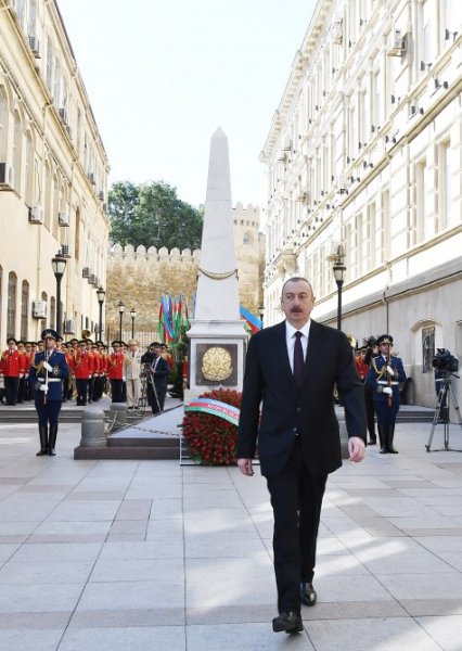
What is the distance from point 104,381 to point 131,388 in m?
7.32

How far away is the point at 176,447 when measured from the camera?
12125mm

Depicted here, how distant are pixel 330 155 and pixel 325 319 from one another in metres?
7.56

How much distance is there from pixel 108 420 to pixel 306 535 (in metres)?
11.4

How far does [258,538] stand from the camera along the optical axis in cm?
643

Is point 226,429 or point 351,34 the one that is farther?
point 351,34

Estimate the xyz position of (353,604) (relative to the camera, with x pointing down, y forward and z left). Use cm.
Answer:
(169, 460, -74)

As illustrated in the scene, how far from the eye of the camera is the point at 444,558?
5.77 meters

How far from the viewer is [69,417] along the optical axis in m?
19.6

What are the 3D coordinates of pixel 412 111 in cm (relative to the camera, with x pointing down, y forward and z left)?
(-638, 2261, -541)

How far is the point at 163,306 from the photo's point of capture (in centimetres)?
3466

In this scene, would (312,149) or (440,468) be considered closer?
(440,468)

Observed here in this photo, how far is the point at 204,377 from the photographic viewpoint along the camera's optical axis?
44.1 ft

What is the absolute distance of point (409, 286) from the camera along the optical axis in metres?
22.0

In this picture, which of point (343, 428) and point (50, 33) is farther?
point (50, 33)

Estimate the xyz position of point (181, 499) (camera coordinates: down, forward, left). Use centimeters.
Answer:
(192, 839, 55)

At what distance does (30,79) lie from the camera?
86.3 feet

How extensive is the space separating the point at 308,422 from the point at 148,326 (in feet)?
205

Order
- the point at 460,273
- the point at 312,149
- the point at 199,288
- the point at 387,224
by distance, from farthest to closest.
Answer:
1. the point at 312,149
2. the point at 387,224
3. the point at 460,273
4. the point at 199,288

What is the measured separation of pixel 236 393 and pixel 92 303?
3520cm

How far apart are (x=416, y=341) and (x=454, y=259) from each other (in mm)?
3913

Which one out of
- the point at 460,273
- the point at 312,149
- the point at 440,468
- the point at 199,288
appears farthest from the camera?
the point at 312,149

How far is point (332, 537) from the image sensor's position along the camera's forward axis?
6504 millimetres
